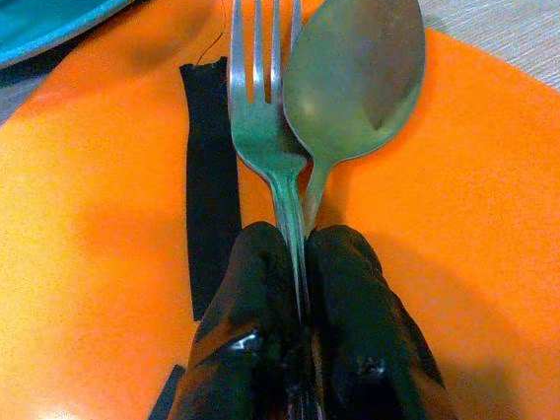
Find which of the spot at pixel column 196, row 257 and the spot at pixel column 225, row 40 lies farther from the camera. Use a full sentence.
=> Between the spot at pixel column 196, row 257 and the spot at pixel column 225, row 40, the more distant from the lens is the spot at pixel column 225, row 40.
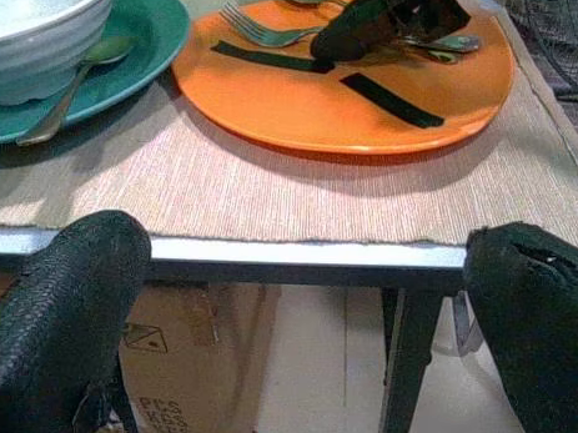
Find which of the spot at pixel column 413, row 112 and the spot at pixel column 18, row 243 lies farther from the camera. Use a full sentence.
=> Between the spot at pixel column 413, row 112 and the spot at pixel column 18, row 243, the more distant from the lens is the spot at pixel column 413, row 112.
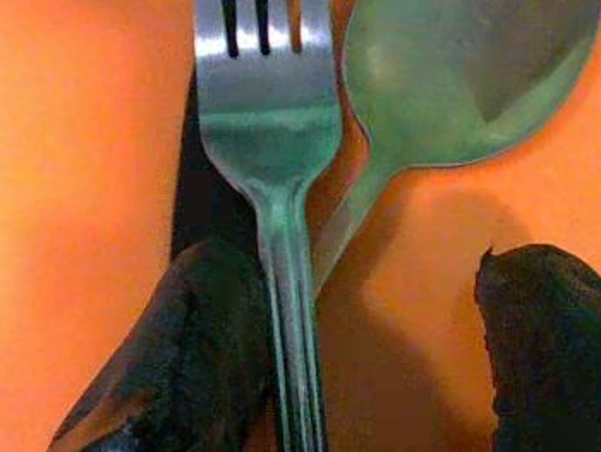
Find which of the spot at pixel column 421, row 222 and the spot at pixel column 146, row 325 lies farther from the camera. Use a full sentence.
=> Between the spot at pixel column 421, row 222 and the spot at pixel column 146, row 325, the more distant from the lens is the spot at pixel column 421, row 222.
